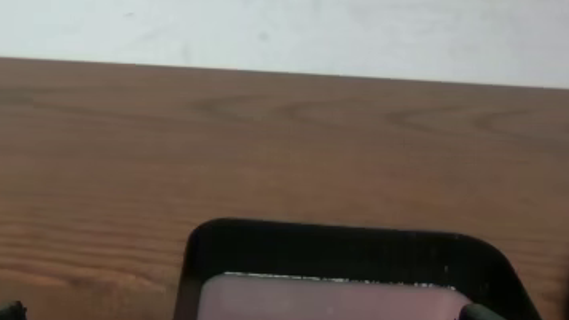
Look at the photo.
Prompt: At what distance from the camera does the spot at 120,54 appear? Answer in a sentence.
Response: The scene depth at the spot at 120,54 is 59cm.

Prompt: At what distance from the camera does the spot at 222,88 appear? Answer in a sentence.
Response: The scene depth at the spot at 222,88 is 57cm.

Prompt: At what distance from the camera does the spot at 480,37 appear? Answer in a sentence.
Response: The scene depth at the spot at 480,37 is 62cm.

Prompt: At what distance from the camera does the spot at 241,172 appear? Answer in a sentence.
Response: The scene depth at the spot at 241,172 is 43cm.

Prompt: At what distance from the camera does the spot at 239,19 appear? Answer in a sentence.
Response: The scene depth at the spot at 239,19 is 58cm.

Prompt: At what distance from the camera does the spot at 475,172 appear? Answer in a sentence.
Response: The scene depth at the spot at 475,172 is 47cm.

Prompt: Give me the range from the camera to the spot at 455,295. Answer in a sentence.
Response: Along the camera's viewing axis, the spot at 455,295 is 34cm out.

